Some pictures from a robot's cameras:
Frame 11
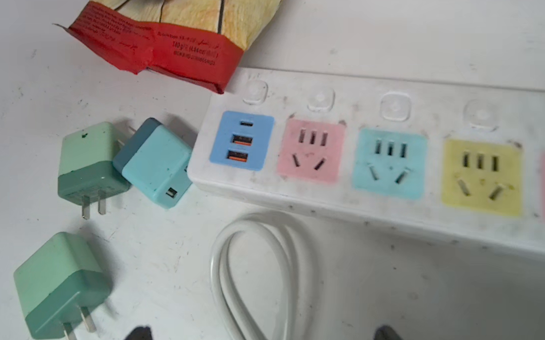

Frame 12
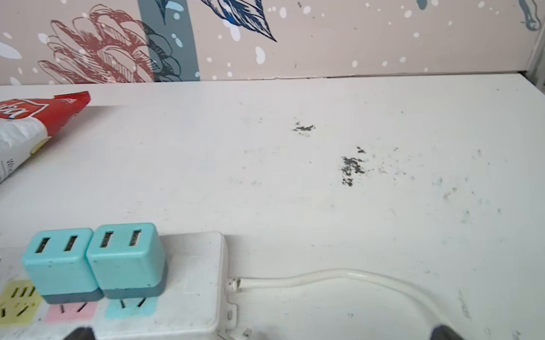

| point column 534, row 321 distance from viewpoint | 24.6 cm |
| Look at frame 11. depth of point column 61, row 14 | 32.8 cm |
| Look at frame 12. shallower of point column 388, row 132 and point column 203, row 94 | point column 388, row 132 |
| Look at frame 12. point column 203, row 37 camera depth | 56.4 cm |
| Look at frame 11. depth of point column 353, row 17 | 25.1 cm |
